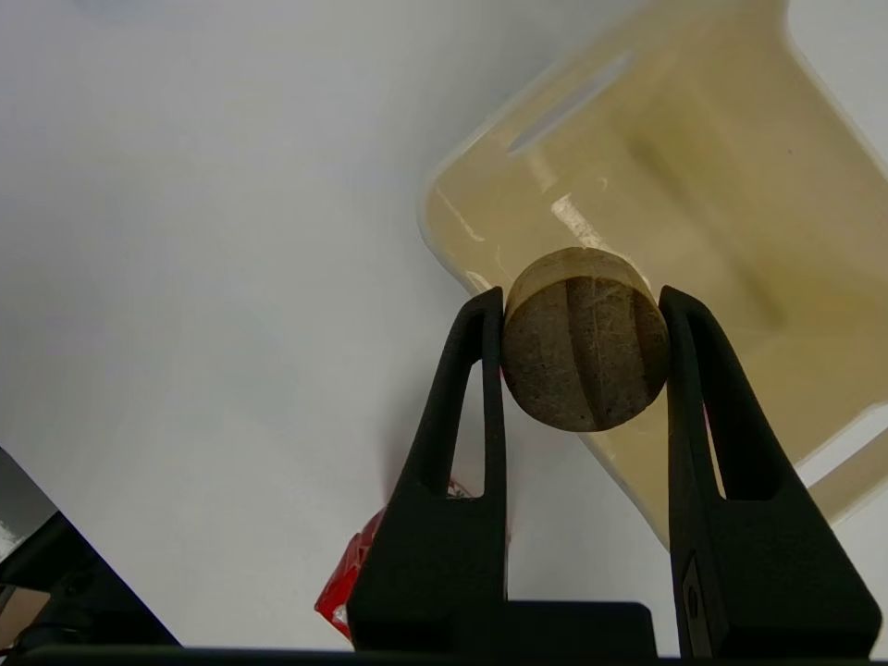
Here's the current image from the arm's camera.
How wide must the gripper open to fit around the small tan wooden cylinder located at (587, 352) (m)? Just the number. 0.031
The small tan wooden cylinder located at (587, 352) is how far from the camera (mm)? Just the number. 111
